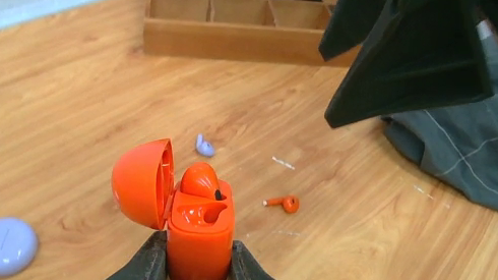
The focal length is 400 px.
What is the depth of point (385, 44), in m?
0.19
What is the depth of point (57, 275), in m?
0.31
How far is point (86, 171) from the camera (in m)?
0.39
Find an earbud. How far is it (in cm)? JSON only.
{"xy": [199, 181], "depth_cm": 13.1}
